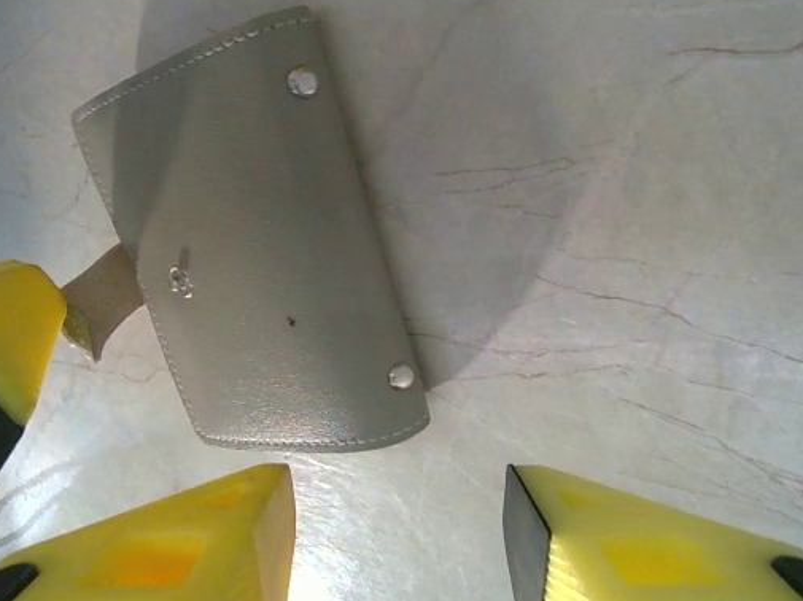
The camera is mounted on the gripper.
The longest side of the holder is approximately 0.10 m.
As far as I can tell, the holder is 0.15 m from the camera.
